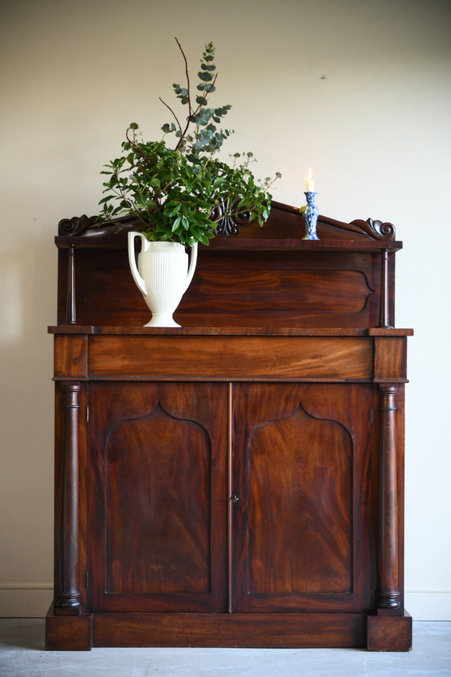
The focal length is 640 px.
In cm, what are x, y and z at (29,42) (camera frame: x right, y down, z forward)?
(-81, -121, 262)

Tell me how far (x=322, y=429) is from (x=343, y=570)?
1.55 ft

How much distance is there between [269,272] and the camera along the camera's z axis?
8.36 ft

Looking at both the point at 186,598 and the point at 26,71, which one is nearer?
the point at 186,598

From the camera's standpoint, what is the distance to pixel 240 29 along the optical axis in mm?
2635

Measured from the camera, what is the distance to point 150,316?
8.34ft

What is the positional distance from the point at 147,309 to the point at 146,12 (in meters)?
1.23

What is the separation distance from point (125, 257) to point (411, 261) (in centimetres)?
117

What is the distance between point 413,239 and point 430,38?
2.75ft

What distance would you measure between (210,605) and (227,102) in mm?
1932

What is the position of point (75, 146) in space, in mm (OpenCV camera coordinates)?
(-618, -791, 2627)

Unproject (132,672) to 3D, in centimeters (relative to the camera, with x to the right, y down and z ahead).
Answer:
(-29, 104, 200)

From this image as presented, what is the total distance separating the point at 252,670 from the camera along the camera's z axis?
2.01 metres

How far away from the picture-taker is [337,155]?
264 cm

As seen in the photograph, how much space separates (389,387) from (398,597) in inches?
27.6

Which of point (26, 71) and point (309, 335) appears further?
point (26, 71)

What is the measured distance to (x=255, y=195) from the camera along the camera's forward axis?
2.28 meters

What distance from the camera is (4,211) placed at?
103 inches

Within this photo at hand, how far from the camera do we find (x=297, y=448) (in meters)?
2.15

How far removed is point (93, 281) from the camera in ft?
8.28
